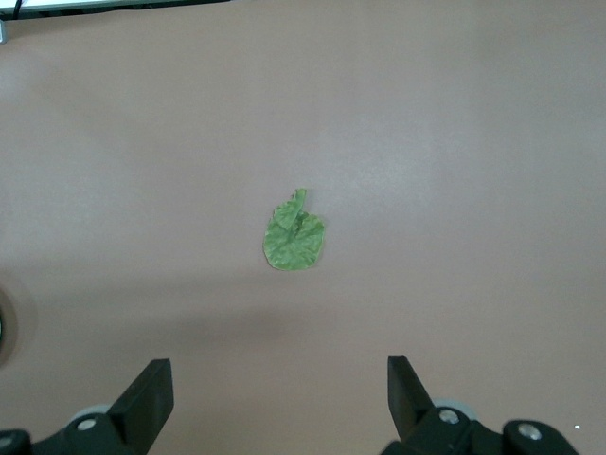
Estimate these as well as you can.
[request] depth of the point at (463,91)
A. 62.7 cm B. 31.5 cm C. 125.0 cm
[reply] A
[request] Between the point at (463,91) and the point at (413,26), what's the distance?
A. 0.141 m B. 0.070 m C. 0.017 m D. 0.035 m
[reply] A
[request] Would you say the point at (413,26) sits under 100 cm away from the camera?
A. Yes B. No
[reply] A
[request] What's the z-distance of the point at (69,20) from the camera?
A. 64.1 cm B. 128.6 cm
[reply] A
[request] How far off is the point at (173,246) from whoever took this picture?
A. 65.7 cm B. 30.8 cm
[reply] A
